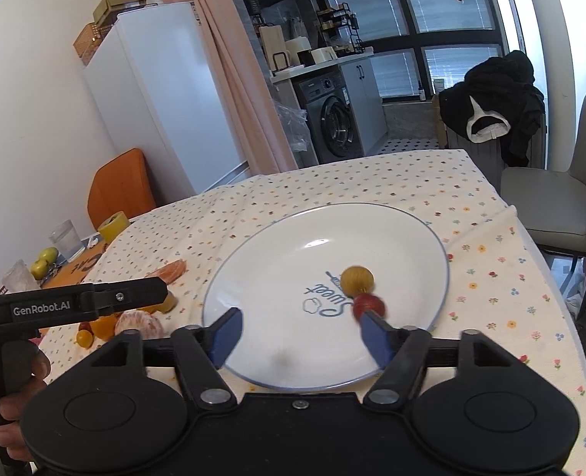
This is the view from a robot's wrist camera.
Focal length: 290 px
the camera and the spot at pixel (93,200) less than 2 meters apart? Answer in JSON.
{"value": true}
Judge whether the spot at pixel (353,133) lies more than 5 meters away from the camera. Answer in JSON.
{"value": false}
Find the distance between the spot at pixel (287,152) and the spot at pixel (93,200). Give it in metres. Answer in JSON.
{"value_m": 1.02}
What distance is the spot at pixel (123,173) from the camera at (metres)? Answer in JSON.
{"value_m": 1.11}
